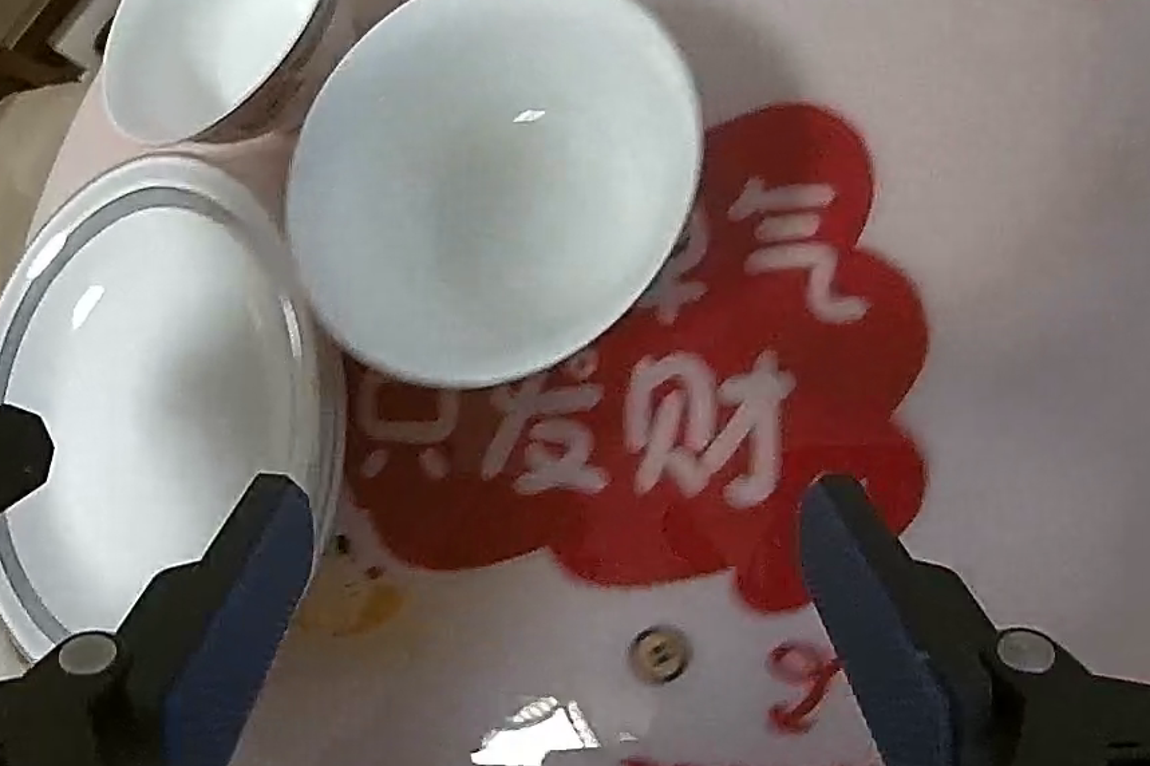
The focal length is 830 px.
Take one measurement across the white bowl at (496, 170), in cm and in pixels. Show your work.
Real size ~ 12.6 cm
Edges: (349, 350), (635, 2)
Size in the image = sqrt((635 - 349)**2 + (350 - 2)**2) = 450 px
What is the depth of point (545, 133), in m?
0.259
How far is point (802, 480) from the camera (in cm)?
21.6
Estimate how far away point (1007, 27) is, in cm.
23.1
